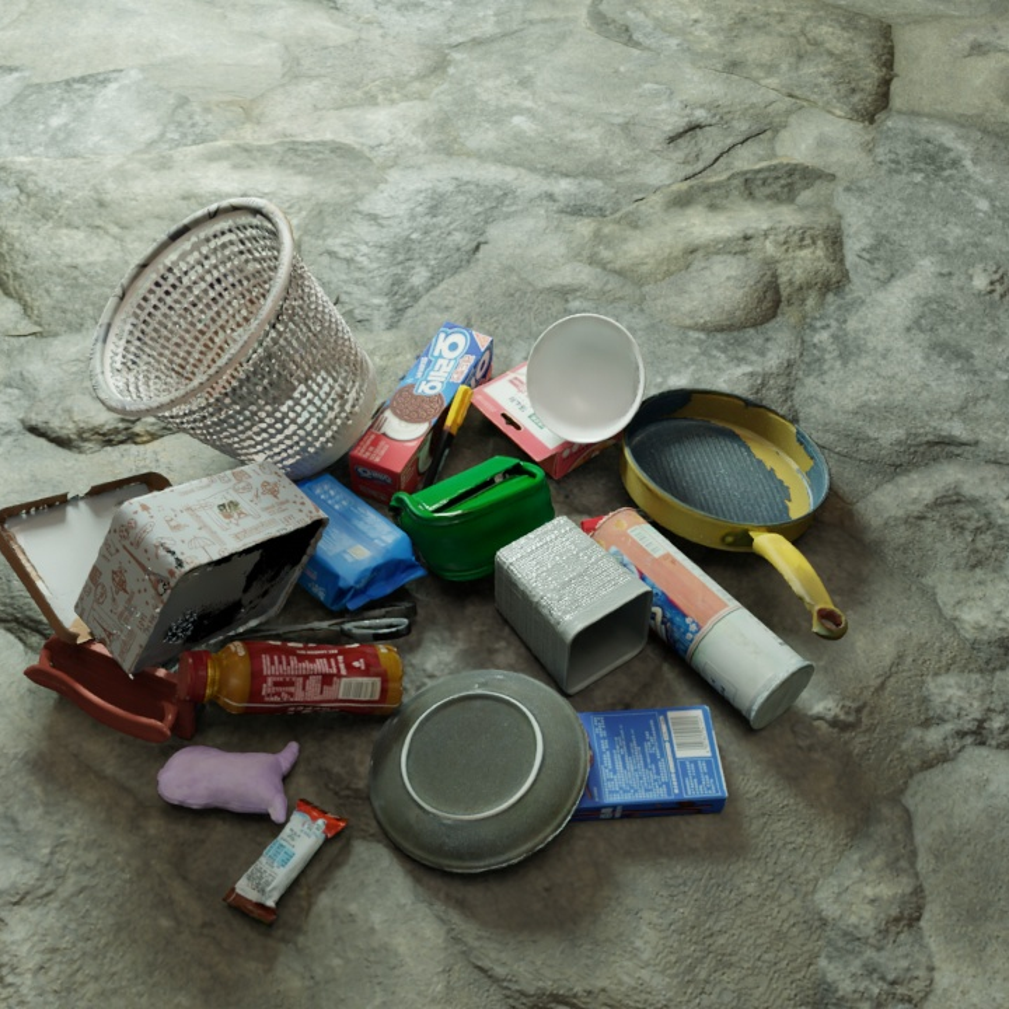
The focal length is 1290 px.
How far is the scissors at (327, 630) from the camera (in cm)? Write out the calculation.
Edge pixels: (238, 639), (415, 605)
Real size across the line of sight ≈ 15.4 cm
Size in the image = √((415 - 238)² + (639 - 605)²) = 180 px
Depth = focal length × real size / size in the image = 1290 × 15.4 / 180 = 110.4 cm
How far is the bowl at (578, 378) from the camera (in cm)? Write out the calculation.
Edge pixels: (585, 312), (585, 444)
Real size across the line of sight ≈ 12.3 cm
Size in the image = 444 - 312 = 132 px
Depth = focal length × real size / size in the image = 1290 × 12.3 / 132 = 120.2 cm
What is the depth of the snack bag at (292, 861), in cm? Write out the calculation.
Edge pixels: (323, 810), (245, 914)
Real size across the line of sight ≈ 9.9 cm
Size in the image = √((323 - 245)² + (914 - 810)²) = 130 px
Depth = focal length × real size / size in the image = 1290 × 9.9 / 130 = 98.2 cm
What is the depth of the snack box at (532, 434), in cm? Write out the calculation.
Edge pixels: (492, 379), (584, 463)
Real size across the line of sight ≈ 12.3 cm
Size in the image = √((584 - 492)² + (463 - 379)²) = 125 px
Depth = focal length × real size / size in the image = 1290 × 12.3 / 125 = 126.9 cm
